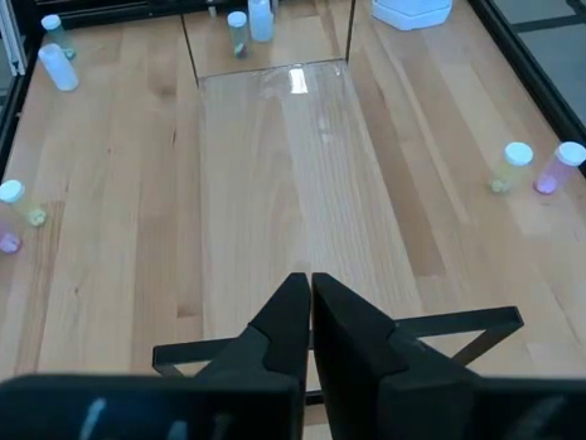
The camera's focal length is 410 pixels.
Sliding the pink bottle at (568, 156) away from the small whitish bottle at (11, 196)? Push it right or left, as the camera sees it?

Right

Someone meant to say 'the right one' of the pink bottle at (568, 156) and the small whitish bottle at (11, 196), as the camera sees them, but said 'the left one' by mistake. Which did they intend, the small whitish bottle at (11, 196) or the pink bottle at (568, 156)?

The pink bottle

